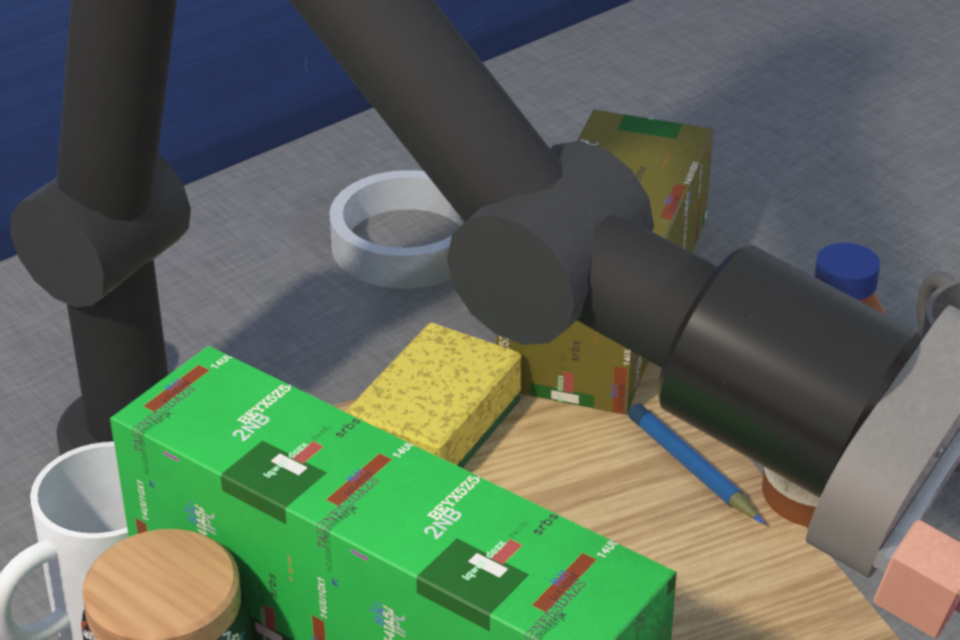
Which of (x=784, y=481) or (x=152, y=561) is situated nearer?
(x=152, y=561)

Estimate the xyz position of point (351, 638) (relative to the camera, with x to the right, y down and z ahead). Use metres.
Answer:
(-0.051, 0.128, 0.789)

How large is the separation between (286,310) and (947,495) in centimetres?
39.2

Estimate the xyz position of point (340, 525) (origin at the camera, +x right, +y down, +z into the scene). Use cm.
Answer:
(-5.4, 8.0, 76.2)

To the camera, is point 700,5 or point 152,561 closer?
point 152,561

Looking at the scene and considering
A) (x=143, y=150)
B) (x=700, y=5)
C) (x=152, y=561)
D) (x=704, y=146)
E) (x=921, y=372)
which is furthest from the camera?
(x=700, y=5)

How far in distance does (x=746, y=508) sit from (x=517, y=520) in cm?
27.1

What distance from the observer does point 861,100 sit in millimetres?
1340

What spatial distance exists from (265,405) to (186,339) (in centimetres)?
32.3

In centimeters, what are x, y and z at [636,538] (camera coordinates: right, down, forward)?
(7.9, 11.1, 99.9)

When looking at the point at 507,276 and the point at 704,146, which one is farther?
the point at 704,146

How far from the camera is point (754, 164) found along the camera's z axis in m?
1.28

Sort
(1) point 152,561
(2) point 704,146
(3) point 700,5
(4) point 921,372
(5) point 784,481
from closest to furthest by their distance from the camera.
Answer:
(4) point 921,372, (1) point 152,561, (5) point 784,481, (2) point 704,146, (3) point 700,5

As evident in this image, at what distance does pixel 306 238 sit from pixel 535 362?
8.22 inches

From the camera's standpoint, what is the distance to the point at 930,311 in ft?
3.34

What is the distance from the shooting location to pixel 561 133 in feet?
4.29

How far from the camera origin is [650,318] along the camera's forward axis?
0.75 meters

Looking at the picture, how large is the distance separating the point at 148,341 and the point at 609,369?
0.25m

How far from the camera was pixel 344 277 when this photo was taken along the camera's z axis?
1180mm

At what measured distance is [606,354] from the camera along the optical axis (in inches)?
41.51

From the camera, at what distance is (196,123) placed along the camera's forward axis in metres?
1.41

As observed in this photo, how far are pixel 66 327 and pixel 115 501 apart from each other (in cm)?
21.1

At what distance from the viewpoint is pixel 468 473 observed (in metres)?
0.79
